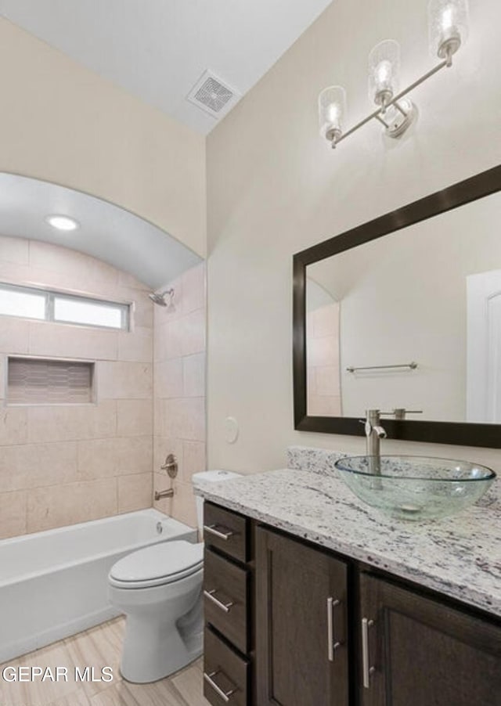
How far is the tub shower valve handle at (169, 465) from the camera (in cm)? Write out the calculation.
Opposite edges: (171, 453), (171, 479)
Physical span ≈ 18.9 cm
Apparent span = 479 - 453 = 26 px
Focal length ≈ 380 px
Depth = focal length · physical span / apparent span = 380 · 18.9 / 26 = 276.2 cm
